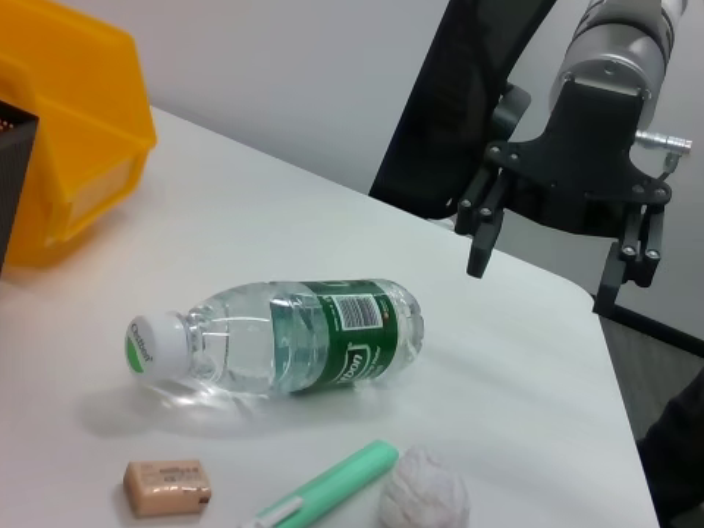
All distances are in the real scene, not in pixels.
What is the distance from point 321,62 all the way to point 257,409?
17.96 inches

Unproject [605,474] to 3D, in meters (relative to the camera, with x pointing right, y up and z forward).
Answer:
(0.155, -0.129, 0.552)

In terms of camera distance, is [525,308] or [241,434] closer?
[241,434]

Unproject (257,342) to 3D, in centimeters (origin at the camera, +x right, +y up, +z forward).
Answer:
(-4.7, -3.9, 44.7)

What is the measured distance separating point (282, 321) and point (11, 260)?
0.17 meters

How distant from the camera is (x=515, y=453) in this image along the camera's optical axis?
21.02 inches

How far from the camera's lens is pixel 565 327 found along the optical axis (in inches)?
29.10

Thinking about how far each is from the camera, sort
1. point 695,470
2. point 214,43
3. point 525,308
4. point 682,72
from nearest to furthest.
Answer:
1. point 525,308
2. point 214,43
3. point 695,470
4. point 682,72

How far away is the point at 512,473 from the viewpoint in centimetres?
51.3

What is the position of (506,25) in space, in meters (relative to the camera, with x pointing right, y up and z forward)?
(0.351, 0.542, 2.029)

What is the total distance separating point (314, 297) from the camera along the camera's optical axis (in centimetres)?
47.7

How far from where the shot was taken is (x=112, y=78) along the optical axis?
1.872ft

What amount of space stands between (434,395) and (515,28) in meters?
1.62

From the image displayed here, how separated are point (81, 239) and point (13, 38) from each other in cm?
13.5

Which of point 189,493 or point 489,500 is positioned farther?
point 489,500

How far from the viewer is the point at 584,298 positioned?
2.693 feet

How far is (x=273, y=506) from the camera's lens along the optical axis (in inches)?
15.45

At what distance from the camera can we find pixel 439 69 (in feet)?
6.72

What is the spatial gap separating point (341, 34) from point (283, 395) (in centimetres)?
44.2

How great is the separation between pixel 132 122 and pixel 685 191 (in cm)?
218.6

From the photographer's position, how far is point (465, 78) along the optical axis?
2.05 metres

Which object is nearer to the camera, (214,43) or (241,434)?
(241,434)

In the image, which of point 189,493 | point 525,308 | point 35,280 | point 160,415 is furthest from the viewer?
point 525,308
